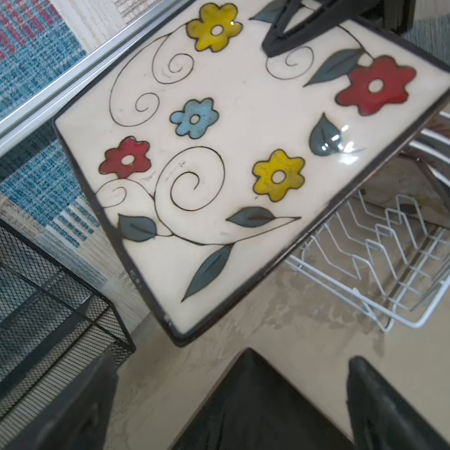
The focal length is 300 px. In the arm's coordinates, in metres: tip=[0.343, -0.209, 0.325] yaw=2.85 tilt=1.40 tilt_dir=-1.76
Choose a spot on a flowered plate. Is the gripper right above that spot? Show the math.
Flowered plate: pixel (234, 155)
Going straight down, the gripper lands: below the picture
Error right in the picture ≈ 0.004 m
Error up in the picture ≈ 0.123 m
Picture right, in the arm's axes = (cos(yaw), sin(yaw)) = (cos(2.85), sin(2.85)) = (-0.958, 0.287)
Picture up, in the arm's axes = (-sin(yaw), cos(yaw)) = (-0.287, -0.958)
Move = error right · picture right + error up · picture up = 0.004 · (-0.958, 0.287) + 0.123 · (-0.287, -0.958) = (-0.039, -0.117) m
Goal = tip + move = (0.343, -0.209) + (-0.039, -0.117) = (0.304, -0.326) m
Distance to move = √((-0.039)² + (-0.117)²) = 0.123 m
Lined up (within 0.02 m)? 0.123 ≥ 0.02, so no
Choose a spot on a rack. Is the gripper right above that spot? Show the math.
Rack: pixel (395, 261)
Going straight down, the gripper lands: below the picture
Error right in the picture ≈ 0.094 m
Error up in the picture ≈ 0.239 m
Picture right, in the arm's axes = (cos(yaw), sin(yaw)) = (cos(2.85), sin(2.85)) = (-0.958, 0.287)
Picture up, in the arm's axes = (-sin(yaw), cos(yaw)) = (-0.287, -0.958)
Move = error right · picture right + error up · picture up = 0.094 · (-0.958, 0.287) + 0.239 · (-0.287, -0.958) = (-0.159, -0.202) m
Goal = tip + move = (0.343, -0.209) + (-0.159, -0.202) = (0.184, -0.411) m
Distance to move = √((-0.159)² + (-0.202)²) = 0.257 m
Lined up (within 0.02 m)? 0.257 ≥ 0.02, so no
